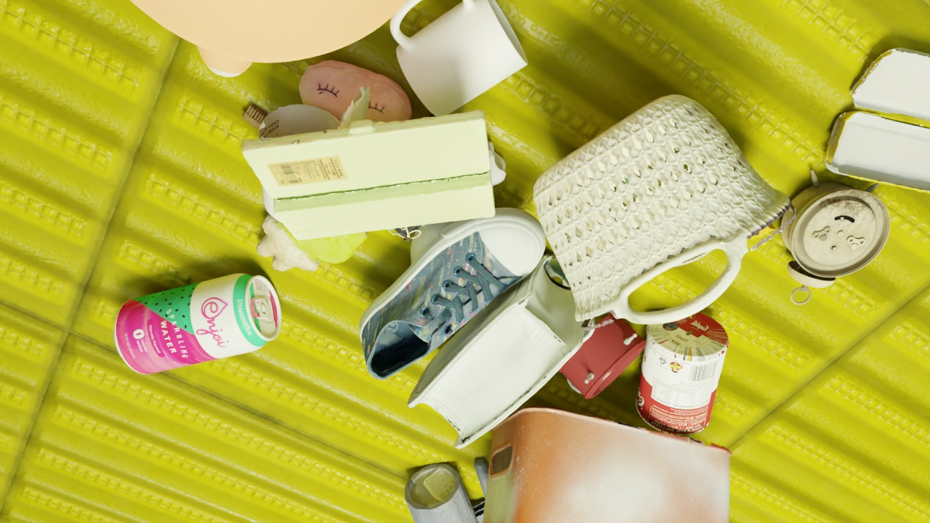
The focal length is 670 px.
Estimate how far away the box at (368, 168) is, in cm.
54.8
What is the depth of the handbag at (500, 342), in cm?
71.9
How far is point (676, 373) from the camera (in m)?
0.718
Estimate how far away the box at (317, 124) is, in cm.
59.2
